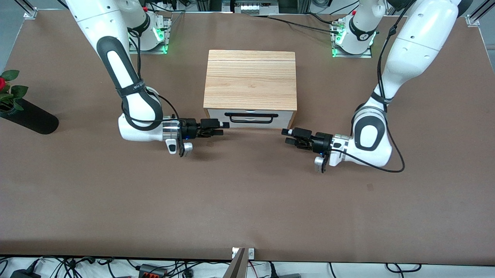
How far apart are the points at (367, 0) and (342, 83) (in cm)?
35.3
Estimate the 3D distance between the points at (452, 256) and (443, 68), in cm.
86.3
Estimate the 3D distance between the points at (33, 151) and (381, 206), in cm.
149.9
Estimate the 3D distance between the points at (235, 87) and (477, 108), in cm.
112.8
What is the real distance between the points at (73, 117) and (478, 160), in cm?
180.5
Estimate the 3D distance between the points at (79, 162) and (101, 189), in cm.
16.5
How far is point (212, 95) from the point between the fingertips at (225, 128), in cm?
13.3
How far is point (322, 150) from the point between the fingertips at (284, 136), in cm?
14.9
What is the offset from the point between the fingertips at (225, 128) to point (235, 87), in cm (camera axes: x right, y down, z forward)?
3.8, -15.6, 1.8
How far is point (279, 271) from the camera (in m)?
0.951
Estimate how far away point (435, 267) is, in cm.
95.4
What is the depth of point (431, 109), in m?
1.165
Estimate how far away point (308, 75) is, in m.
1.226
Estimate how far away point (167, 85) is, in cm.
120.6
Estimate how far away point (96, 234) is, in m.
0.993
